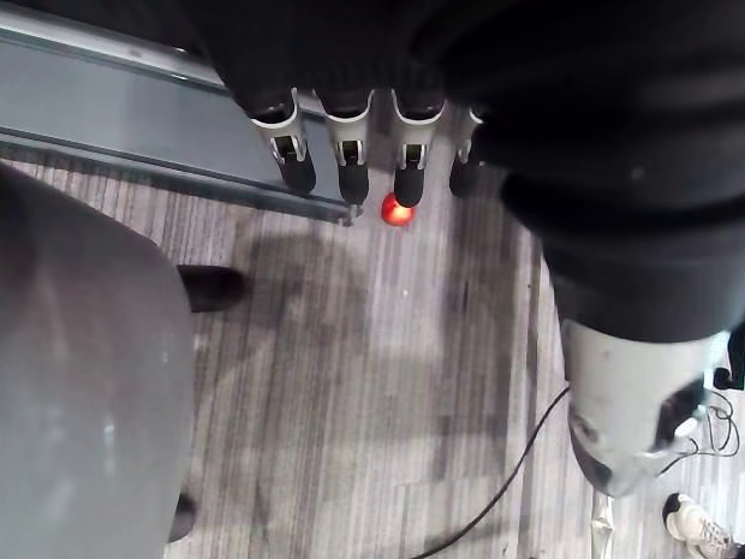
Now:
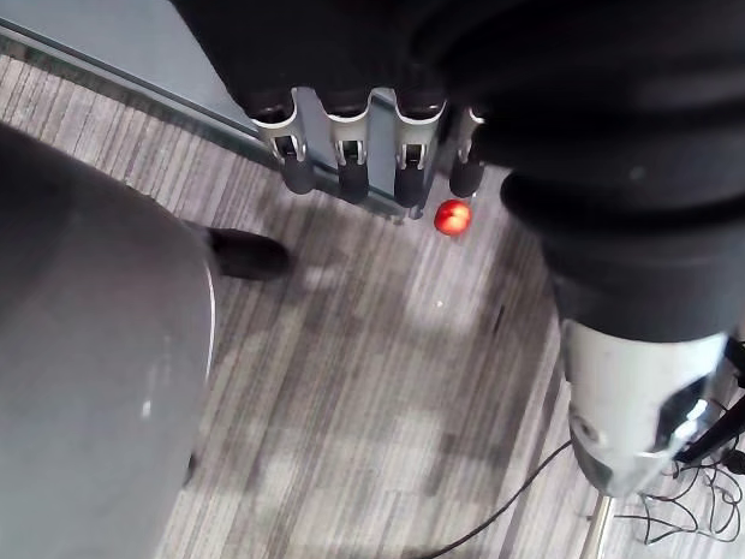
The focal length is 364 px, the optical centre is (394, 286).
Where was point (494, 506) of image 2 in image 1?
[503, 475]
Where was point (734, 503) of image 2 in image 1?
[728, 417]
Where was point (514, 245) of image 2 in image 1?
[463, 222]
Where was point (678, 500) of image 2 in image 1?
hidden
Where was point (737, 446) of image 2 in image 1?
[716, 364]
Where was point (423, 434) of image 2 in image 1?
[418, 422]
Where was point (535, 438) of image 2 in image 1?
[526, 400]
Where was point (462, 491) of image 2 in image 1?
[468, 468]
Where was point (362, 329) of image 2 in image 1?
[335, 335]
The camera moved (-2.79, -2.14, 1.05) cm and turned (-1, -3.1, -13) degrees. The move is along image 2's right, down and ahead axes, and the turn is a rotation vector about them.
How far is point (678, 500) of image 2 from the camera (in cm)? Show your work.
Same point in image 1: hidden, so can't triangulate
Depth: about 88.8 cm
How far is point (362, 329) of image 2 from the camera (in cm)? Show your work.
Same point in image 1: (335, 335)
Lens distortion: small
Corrected for the turn = (335, 335) rotated by (1, 3.1, 13) degrees = (346, 316)
Parallax in x = 346 - 362 = -16 px
Pixels from centre = 346 - 394 = -48 px
Depth = (focal length * move right - pixels from centre * move ahead) / parallax = (364 * (-2.79) - (-48) * 1.05) / (-16) = (-1015.56 - (-50.4)) / (-16) = -965.16 / (-16) = 60.3 cm
